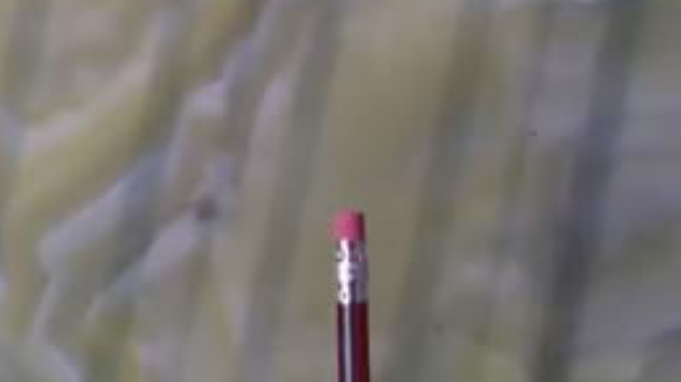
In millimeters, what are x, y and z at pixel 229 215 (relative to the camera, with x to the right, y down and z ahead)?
(-30, 7, 321)

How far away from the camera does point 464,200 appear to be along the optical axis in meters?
0.32

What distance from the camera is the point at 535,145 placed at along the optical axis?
31.5 cm

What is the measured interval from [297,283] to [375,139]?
4.4 centimetres

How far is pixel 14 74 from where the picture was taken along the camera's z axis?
32.4cm

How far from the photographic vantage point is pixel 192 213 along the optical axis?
32.2cm

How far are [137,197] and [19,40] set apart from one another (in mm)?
53

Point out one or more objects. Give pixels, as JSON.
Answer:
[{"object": "pencil", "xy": [352, 359]}]

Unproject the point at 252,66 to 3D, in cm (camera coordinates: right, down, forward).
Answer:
(-2.4, -3.4, 32.0)

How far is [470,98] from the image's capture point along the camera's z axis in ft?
1.03

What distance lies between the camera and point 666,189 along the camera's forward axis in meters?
0.31

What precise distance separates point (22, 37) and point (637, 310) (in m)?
0.18

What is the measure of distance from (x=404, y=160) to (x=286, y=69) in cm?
4.0

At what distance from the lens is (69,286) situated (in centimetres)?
32.4

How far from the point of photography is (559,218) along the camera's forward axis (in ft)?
1.03
